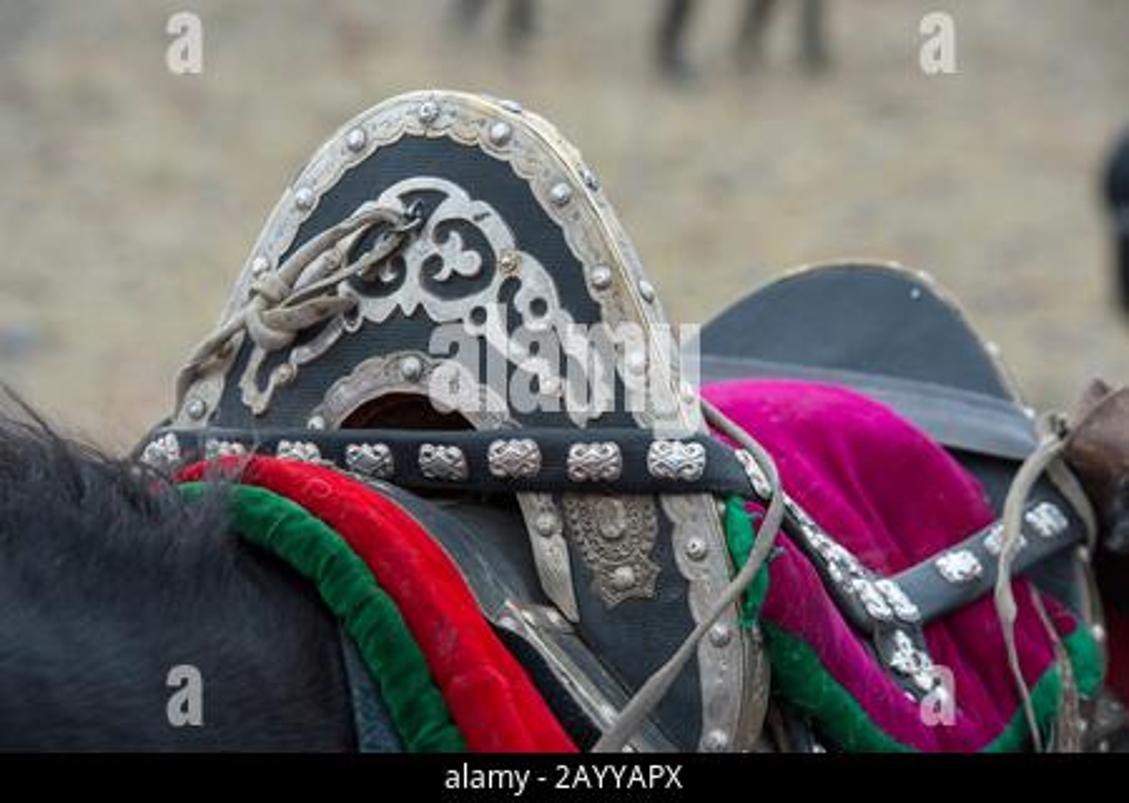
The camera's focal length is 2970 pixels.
The picture puts the engraved silver plate seen at [615, 543] at a depth of 5 ft.
Looking through the camera, the magenta saddle blanket seen at [891, 538] is about 6 ft away.
Between the ornate saddle cantle seen at [422, 397] and the spot at [1, 673], the one that lies farther from the camera is the ornate saddle cantle seen at [422, 397].
The scene depth at the decorated saddle seen at [608, 475] is 5 ft.
The distance from the camera to the spot at [613, 681] is 5 ft.
The real-world distance between the magenta saddle blanket seen at [891, 538] and the ornate saddle cantle seen at [422, 397] is approximately 1 ft.
The spot at [209, 608] has a depth from the camera of 5 ft.
Along the camera's viewing axis, the red fabric trim seen at [420, 603] is 5 ft out.
